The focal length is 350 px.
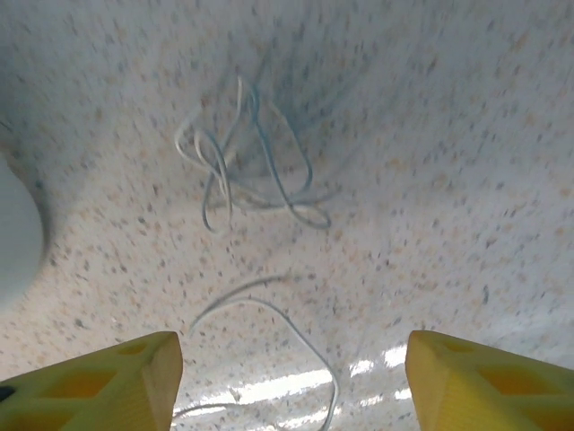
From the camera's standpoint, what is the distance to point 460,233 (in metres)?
0.158

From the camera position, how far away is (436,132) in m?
0.155

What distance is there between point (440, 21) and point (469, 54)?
0.74 inches

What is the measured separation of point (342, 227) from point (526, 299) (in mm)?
91

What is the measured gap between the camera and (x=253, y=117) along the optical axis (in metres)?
0.157

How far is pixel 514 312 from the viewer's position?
0.160 meters

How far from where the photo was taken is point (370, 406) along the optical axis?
6.50 inches

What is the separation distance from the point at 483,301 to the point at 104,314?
0.177 meters

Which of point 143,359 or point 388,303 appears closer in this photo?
point 143,359

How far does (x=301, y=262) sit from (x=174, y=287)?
2.39 inches

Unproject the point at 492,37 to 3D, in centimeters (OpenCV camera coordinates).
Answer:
(8.9, -7.9, 15.1)

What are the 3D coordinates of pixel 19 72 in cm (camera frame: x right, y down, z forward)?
(-12.3, -6.7, 15.8)

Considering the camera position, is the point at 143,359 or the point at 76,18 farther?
the point at 76,18

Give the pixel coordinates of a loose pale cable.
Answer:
(251, 162)

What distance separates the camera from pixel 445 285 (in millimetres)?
160

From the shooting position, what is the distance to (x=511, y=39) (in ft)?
0.496

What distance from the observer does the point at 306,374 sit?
165 mm
